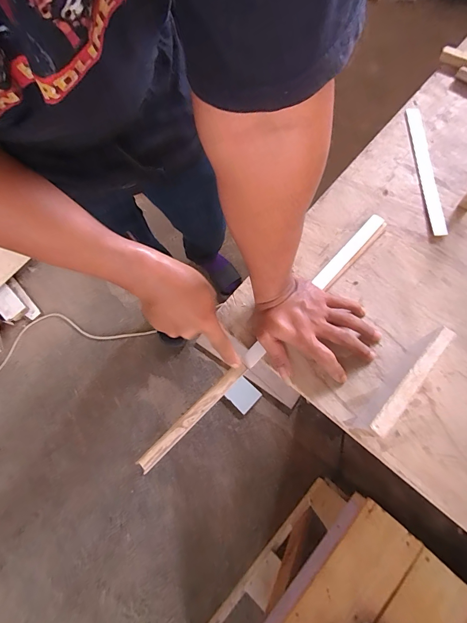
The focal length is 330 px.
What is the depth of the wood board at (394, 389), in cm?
38.9
